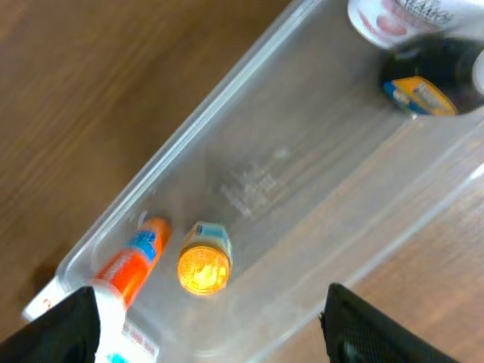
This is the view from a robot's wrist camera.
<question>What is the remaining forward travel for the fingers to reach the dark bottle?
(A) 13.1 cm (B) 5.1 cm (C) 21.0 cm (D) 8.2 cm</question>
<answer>A</answer>
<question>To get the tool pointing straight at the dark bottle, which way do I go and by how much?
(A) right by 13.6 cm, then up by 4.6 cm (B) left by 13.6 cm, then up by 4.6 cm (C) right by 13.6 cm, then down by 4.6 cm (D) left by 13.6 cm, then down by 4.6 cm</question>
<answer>A</answer>
